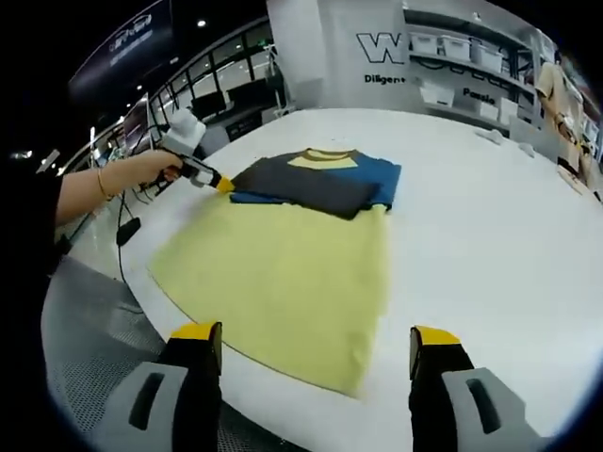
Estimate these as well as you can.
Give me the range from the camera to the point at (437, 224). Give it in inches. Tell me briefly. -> I'd say 9.4 inches.
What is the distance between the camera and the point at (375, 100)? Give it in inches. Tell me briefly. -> It's 79.8 inches away.
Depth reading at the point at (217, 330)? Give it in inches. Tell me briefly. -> 3.5 inches or so.
